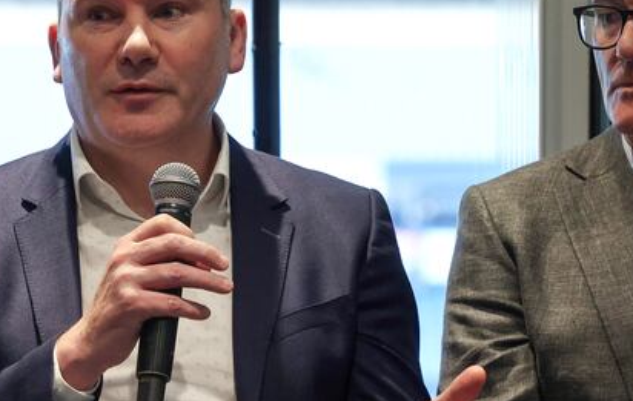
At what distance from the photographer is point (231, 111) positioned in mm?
8148

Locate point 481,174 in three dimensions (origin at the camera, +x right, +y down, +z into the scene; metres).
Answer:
(0.44, -0.07, 8.23)

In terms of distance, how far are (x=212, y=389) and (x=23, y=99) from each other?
431 cm

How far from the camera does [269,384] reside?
13.1 ft

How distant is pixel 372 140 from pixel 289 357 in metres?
4.33

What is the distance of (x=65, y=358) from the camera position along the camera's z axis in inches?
139

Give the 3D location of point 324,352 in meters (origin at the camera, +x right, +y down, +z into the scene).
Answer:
(0.01, 0.20, 4.06)

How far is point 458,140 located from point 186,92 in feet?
13.9

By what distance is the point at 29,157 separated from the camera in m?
4.34

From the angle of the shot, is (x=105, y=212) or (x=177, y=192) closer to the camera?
(x=177, y=192)

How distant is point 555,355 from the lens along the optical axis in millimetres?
4149

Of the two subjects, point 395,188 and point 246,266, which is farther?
point 395,188

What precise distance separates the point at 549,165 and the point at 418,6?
397cm

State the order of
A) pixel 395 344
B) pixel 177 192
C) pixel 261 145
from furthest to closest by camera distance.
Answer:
1. pixel 261 145
2. pixel 395 344
3. pixel 177 192

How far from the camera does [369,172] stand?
8.33 m

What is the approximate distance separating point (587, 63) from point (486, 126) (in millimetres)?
576

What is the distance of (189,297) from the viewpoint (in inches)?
161

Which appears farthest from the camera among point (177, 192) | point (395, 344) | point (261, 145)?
point (261, 145)

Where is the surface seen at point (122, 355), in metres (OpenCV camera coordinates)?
(-0.22, 0.18, 3.50)

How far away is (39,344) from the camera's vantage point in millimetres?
3910

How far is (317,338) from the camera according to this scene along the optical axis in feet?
13.3

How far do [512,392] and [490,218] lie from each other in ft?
1.04

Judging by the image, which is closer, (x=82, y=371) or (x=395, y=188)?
(x=82, y=371)
